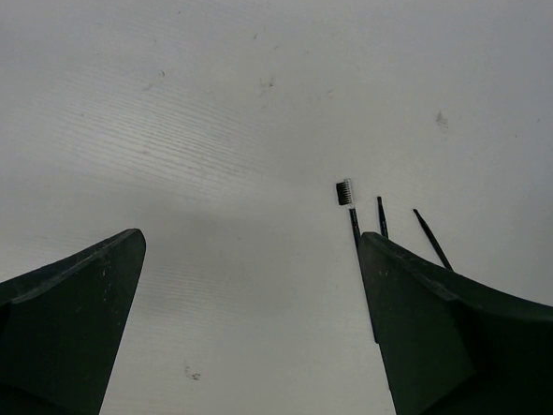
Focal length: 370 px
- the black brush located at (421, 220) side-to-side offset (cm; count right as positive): 17.0
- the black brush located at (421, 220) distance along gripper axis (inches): 5.7
